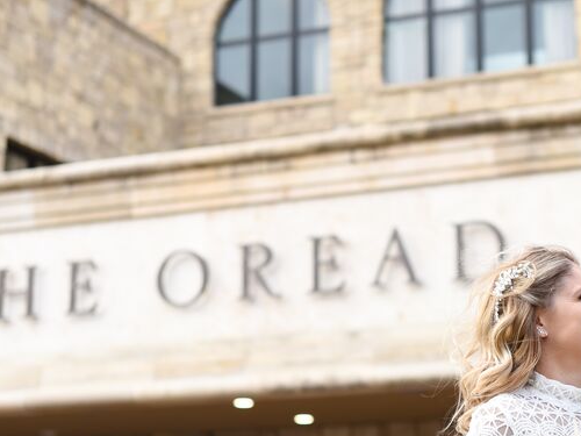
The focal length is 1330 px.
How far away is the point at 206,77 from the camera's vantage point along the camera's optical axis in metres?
18.3

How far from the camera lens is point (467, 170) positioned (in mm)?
10245

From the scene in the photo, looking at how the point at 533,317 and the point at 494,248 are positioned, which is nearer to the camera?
the point at 533,317

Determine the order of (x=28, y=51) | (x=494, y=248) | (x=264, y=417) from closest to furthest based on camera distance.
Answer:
(x=494, y=248)
(x=264, y=417)
(x=28, y=51)

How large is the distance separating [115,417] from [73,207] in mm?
2142

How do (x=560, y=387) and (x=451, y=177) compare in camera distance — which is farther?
(x=451, y=177)

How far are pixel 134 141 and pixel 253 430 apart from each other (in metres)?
4.99

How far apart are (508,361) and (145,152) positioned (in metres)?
14.4

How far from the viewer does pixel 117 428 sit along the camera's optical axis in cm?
1367

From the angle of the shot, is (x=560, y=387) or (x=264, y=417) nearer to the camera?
(x=560, y=387)

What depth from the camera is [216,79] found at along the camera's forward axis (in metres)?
18.3

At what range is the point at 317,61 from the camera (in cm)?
1775

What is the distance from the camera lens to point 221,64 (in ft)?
60.1

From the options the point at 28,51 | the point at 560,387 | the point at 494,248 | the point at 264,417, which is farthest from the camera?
the point at 28,51

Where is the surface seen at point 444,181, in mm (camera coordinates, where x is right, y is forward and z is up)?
(1198, 10335, 282)

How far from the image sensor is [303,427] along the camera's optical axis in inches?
545

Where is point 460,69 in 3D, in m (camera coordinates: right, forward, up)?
(2.13, 16.66, 1.87)

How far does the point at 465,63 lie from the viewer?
16657 mm

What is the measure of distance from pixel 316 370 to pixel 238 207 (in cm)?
153

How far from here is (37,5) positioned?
16.3 metres

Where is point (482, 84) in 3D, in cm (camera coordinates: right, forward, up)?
(237, 1635, 165)

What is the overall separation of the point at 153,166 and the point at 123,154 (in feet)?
19.7

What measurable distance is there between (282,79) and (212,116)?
1.08m
